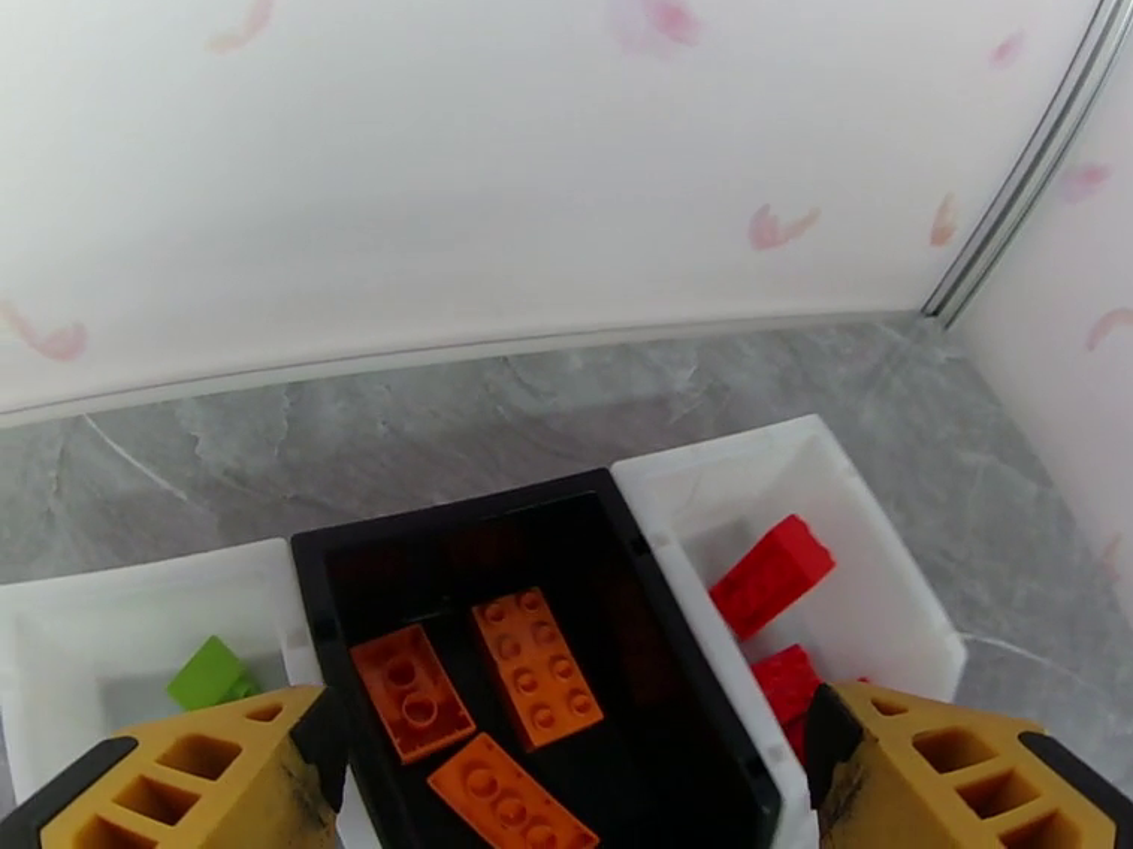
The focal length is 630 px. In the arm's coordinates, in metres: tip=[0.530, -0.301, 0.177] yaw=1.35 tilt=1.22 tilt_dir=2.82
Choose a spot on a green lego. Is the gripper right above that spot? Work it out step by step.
Green lego: pixel (214, 676)
Going straight down, the gripper lands at: (477, 803)
Error right in the image ~ -0.104 m
Error up in the image ~ 0.028 m
Image right, in the arm's axes = (cos(yaw), sin(yaw)) = (cos(1.35), sin(1.35)) = (0.219, 0.976)
Image up, in the arm's axes = (-sin(yaw), cos(yaw)) = (-0.976, 0.219)
Move = error right * image right + error up * image up = -0.104 * (0.219, 0.976) + 0.028 * (-0.976, 0.219) = (-0.050, -0.095) m
Goal = tip + move = (0.530, -0.301) + (-0.050, -0.095) = (0.480, -0.396) m
Distance to move = sqrt((-0.050)**2 + (-0.095)**2) = 0.107 m
Lined up (within 0.02 m)? 0.107 >= 0.02, so no
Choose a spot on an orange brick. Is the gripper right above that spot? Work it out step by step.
Orange brick: pixel (408, 686)
Going straight down, the gripper lands at: (477, 803)
Error right in the image ~ -0.029 m
Error up in the image ~ 0.043 m
Image right, in the arm's axes = (cos(yaw), sin(yaw)) = (cos(1.35), sin(1.35)) = (0.219, 0.976)
Image up, in the arm's axes = (-sin(yaw), cos(yaw)) = (-0.976, 0.219)
Move = error right * image right + error up * image up = -0.029 * (0.219, 0.976) + 0.043 * (-0.976, 0.219) = (-0.048, -0.019) m
Goal = tip + move = (0.530, -0.301) + (-0.048, -0.019) = (0.482, -0.320) m
Distance to move = sqrt((-0.048)**2 + (-0.019)**2) = 0.052 m
Lined up (within 0.02 m)? 0.052 >= 0.02, so no
